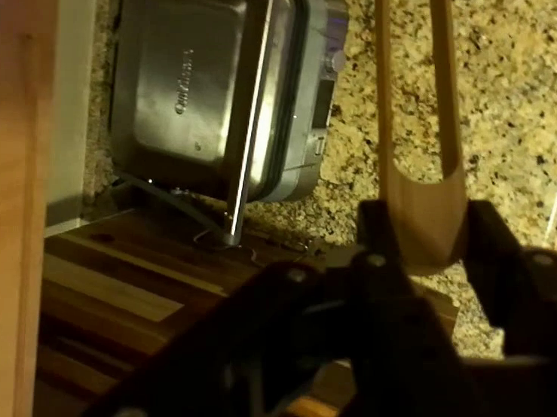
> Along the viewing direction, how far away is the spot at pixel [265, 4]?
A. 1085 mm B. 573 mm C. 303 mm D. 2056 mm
B
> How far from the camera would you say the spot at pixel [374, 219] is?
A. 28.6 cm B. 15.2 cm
B
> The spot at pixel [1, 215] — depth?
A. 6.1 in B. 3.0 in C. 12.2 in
C
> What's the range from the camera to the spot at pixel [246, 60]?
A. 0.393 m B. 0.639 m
B
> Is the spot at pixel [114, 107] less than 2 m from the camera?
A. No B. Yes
B
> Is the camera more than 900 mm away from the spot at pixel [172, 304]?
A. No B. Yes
A
